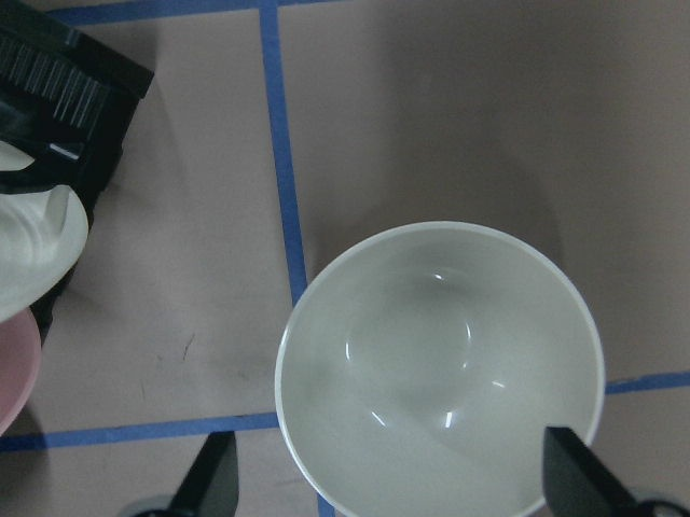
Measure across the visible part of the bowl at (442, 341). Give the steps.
Physical span ≈ 15.0 cm
Opposite edges: (276, 369), (603, 369)
Apparent span = 603 - 276 = 327 px
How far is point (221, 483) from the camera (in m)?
0.13
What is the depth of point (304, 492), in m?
0.31
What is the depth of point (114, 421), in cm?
30.0
